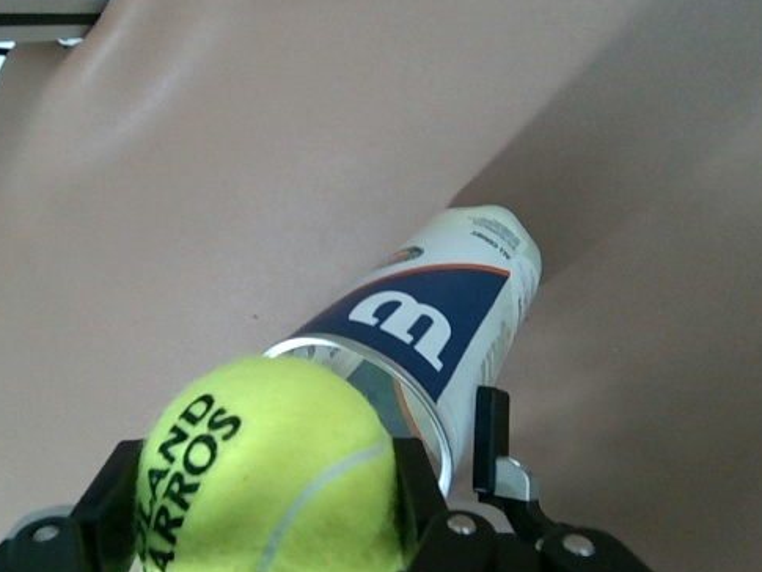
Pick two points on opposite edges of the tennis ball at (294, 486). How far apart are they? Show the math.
Physical span: about 5.6 cm
Endpoints: (139, 486), (395, 486)
Span in pixels = 395 - 139 = 256 px
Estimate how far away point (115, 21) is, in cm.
42.0
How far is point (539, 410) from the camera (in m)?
0.39
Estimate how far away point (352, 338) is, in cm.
19.6
